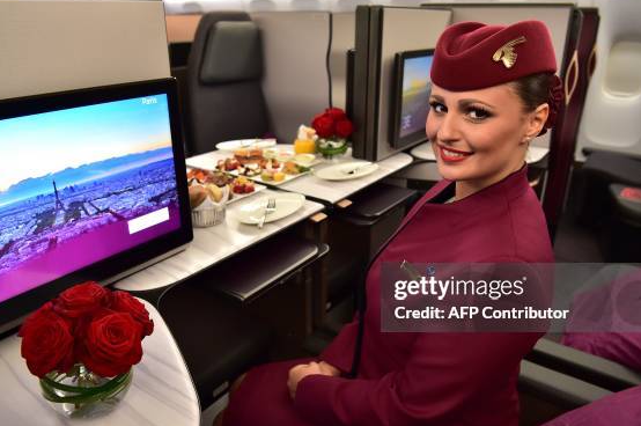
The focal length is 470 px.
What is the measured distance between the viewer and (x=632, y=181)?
3.07 m

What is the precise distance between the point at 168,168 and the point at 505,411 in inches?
40.0

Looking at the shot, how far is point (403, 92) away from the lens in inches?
87.1

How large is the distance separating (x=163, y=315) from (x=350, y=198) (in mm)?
945

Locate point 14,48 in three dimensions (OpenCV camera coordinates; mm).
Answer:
(-698, -376, 1067)

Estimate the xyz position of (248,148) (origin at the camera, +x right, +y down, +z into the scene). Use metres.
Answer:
(-0.39, -0.34, 2.49)

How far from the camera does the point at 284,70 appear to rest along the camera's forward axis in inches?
122

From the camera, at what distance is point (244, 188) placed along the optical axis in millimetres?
1844

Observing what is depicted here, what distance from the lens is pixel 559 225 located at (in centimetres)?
364

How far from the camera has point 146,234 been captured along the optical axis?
1285mm

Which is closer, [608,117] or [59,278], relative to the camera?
[59,278]

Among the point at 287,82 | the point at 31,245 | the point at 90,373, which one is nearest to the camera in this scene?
the point at 90,373

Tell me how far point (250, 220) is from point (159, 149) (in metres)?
0.41

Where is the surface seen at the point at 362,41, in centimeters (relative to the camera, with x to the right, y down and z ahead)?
(19, -76, 207)

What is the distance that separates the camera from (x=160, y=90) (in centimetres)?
122

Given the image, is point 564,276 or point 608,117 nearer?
point 564,276

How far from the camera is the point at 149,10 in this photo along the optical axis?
133 cm

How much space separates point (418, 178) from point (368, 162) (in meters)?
0.33

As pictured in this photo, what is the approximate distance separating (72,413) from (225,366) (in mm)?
684

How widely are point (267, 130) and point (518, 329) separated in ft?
9.10

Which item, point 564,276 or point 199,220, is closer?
point 199,220

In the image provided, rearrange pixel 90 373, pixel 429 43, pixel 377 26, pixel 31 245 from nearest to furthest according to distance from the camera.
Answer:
pixel 90 373
pixel 31 245
pixel 377 26
pixel 429 43

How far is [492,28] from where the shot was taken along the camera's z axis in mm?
873
